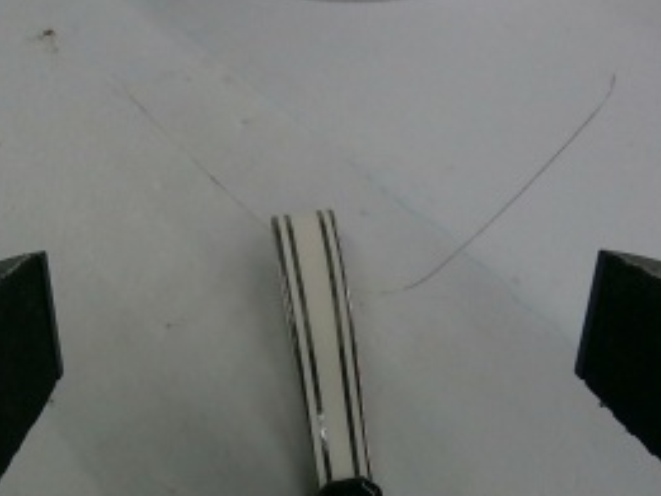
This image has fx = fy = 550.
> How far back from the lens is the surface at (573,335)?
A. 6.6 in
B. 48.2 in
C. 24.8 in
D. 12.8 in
A
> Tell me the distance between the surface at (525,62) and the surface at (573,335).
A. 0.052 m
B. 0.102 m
B
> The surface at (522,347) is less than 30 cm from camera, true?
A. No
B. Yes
B
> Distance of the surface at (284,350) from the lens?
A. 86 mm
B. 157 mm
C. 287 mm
B
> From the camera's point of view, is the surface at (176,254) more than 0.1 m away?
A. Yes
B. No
A
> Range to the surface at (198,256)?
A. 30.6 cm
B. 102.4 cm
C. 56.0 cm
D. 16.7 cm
D
